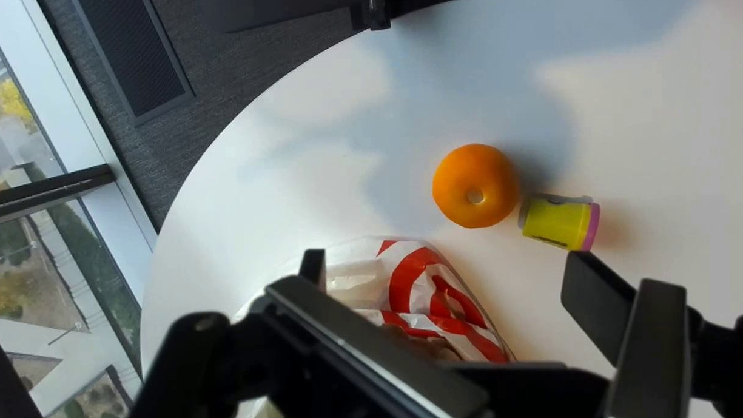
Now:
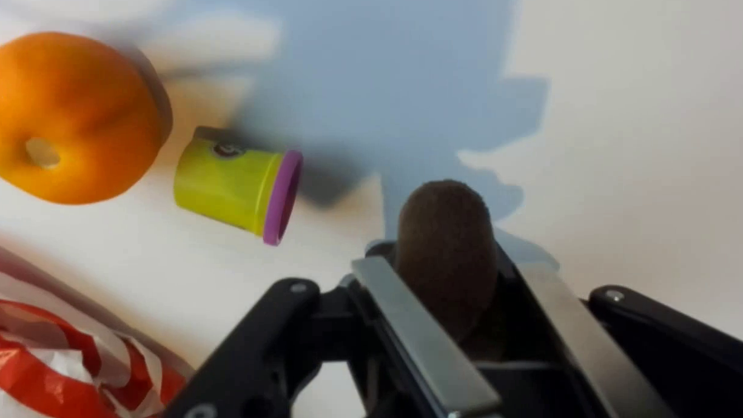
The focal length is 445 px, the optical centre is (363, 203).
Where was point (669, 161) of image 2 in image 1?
out of view
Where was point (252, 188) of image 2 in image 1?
[580, 219]
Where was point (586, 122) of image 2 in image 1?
out of view
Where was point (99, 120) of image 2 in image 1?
[502, 182]
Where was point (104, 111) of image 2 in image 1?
[503, 178]
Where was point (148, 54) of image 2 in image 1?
[513, 153]
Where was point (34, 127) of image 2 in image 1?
[476, 184]
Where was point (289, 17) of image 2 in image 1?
[597, 130]
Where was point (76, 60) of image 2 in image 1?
[492, 154]
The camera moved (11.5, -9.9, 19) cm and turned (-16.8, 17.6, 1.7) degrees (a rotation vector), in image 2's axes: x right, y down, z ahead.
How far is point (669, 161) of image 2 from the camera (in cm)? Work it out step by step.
Match in image 1: out of view, so can't triangulate
Depth ≈ 26.1 cm
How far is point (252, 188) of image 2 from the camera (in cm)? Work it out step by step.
Match in image 1: (580, 219)
Lens distortion: small
With the camera's turn undone = (580, 219) rotated by (16.8, -17.6, -1.7) degrees = (431, 85)
Shift in x = 431 − 252 = 179 px
Pixels from centre = 431 − 363 = 68 px
Depth = (focal length × move right − pixels from centre × move ahead) / shift = (445 × 11.5 − 68 × 19) / 179 = (5117.5 − 1292) / 179 = 3825.5 / 179 = 21.4 cm
